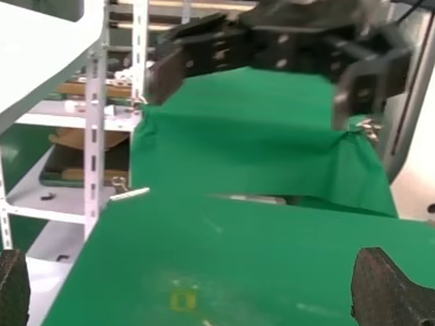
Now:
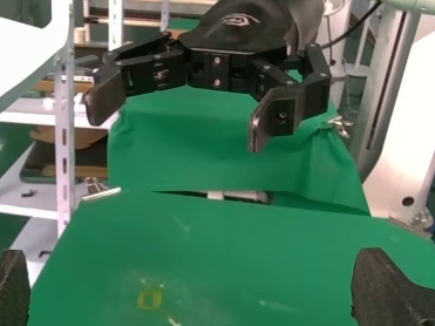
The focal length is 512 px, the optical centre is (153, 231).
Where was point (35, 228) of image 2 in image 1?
[53, 231]
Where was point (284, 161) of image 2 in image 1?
[311, 164]
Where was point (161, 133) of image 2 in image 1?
[185, 135]
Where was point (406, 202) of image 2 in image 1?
[431, 209]
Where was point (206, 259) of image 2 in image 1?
[240, 261]
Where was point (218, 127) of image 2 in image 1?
[243, 129]
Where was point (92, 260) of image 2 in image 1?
[122, 260]
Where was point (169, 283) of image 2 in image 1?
[202, 284]
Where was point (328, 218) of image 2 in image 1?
[363, 221]
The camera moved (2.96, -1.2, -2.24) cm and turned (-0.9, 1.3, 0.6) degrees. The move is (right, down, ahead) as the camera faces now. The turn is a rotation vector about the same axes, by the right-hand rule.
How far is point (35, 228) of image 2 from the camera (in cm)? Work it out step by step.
Same point in image 1: (53, 231)
Lens distortion: small
Without the rotation = (53, 231) rotated by (0.9, -1.3, -0.6) degrees = (41, 224)
Shift in x = 41 - 35 = 6 px, too small to triangulate
Depth ≈ 222.3 cm
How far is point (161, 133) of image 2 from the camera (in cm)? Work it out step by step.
Same point in image 1: (185, 135)
Lens distortion: small
Without the rotation = (185, 135) rotated by (0.9, -1.3, -0.6) degrees = (172, 126)
Shift in x = 172 - 161 = 11 px
Pixels from centre = 172 - 153 = 19 px
Depth = (focal length × move right - pixels from centre × move ahead) / shift = (512 × 2.96 - 19 × (-2.24)) / 11 = (1515.52 - (-42.56)) / 11 = 1558.08 / 11 = 141.6 cm
